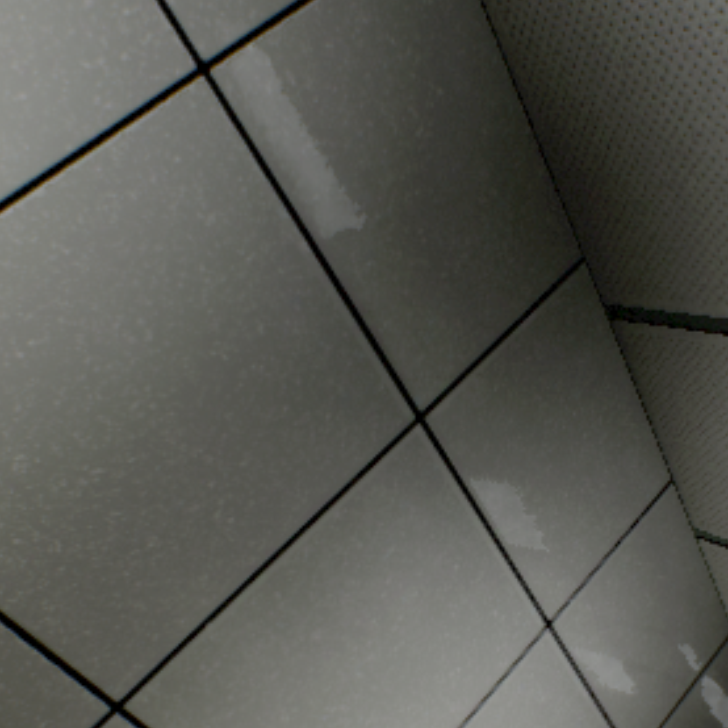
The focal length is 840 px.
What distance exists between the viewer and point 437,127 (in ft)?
7.03

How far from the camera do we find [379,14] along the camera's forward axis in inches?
79.9

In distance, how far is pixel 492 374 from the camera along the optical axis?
234cm

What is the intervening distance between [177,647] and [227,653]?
5.0 inches

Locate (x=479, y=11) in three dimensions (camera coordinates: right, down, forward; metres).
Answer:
(0.29, -0.82, 2.16)

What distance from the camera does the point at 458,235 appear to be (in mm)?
2215

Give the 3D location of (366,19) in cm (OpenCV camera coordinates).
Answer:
(3, -73, 201)

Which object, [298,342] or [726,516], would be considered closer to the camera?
[298,342]

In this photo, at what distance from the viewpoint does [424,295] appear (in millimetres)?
2183

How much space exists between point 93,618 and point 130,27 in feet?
3.83

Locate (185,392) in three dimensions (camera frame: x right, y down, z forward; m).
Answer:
(-0.37, 0.08, 1.90)

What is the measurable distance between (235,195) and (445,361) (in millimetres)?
674

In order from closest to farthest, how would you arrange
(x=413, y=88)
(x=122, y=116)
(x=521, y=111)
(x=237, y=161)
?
(x=122, y=116) → (x=237, y=161) → (x=413, y=88) → (x=521, y=111)

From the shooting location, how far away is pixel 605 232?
229cm

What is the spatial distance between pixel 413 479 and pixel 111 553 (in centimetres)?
78

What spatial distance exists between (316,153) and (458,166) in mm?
391

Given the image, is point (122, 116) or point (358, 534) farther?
point (358, 534)

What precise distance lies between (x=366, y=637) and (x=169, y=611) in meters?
0.56

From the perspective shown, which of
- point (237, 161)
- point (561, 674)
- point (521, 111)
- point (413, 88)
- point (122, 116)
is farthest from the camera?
point (561, 674)

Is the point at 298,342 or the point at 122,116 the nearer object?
the point at 122,116

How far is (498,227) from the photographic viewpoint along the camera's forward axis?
228 cm

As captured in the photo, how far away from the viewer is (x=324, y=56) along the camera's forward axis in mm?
1974

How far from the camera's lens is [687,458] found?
2651 millimetres
